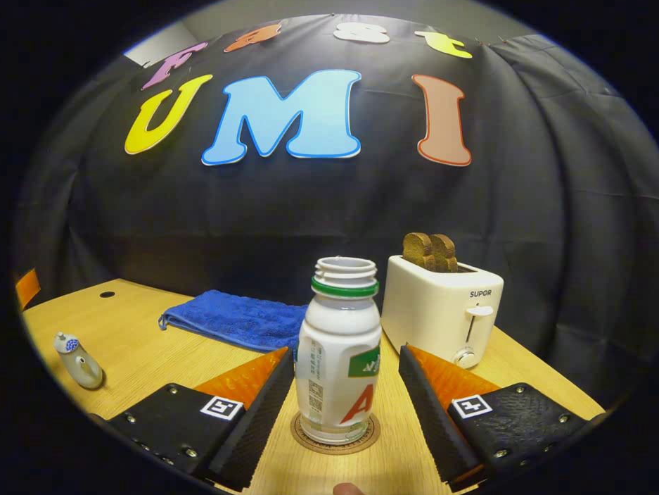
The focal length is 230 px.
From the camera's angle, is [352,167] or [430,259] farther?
[352,167]

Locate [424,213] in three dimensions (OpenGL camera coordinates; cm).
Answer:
(19.6, 8.1, -43.1)

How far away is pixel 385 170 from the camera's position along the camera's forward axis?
0.41m

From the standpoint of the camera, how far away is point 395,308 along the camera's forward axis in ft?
1.06

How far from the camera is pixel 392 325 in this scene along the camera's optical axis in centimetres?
33.0

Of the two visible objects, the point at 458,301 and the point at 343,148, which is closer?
the point at 458,301

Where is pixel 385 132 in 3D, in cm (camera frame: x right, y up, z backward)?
(11.1, 27.3, -40.0)

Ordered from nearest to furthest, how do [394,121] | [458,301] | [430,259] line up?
[458,301] → [430,259] → [394,121]

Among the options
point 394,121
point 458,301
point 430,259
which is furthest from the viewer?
point 394,121

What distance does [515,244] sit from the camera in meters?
0.39

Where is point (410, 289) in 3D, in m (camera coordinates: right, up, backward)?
(0.105, -0.062, -0.272)

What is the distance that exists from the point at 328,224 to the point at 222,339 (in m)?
0.31

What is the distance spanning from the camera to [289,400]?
20.3cm

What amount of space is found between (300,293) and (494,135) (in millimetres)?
668

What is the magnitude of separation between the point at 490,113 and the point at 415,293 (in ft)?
1.98

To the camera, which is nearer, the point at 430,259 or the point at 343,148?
the point at 430,259

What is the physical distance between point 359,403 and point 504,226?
53.1 cm

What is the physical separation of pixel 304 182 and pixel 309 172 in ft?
0.08

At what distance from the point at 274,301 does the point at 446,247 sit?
0.36 m

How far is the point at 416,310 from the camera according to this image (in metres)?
0.25

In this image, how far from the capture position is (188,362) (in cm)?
23.9

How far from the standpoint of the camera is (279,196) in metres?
0.42

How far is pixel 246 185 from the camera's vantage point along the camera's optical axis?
0.42 metres
